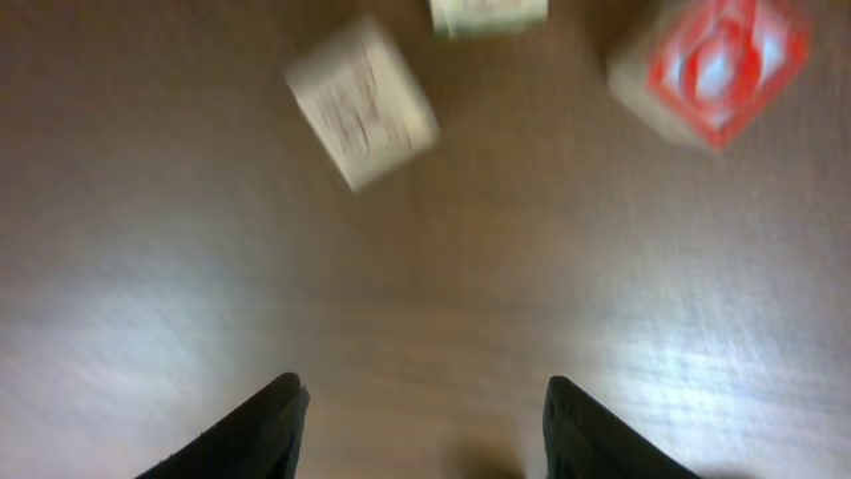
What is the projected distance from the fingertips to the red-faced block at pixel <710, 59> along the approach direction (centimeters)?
About 4.8 cm along the axis.

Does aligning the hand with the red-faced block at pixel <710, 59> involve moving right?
yes

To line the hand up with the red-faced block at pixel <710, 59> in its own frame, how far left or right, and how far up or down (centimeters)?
You'd move 7.4 cm to the right and 6.7 cm up.

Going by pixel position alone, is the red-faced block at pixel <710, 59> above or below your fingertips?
In the picture, the red-faced block at pixel <710, 59> is above the fingertips.

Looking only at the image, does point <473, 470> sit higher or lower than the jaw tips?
Point <473, 470> is lower in the image.

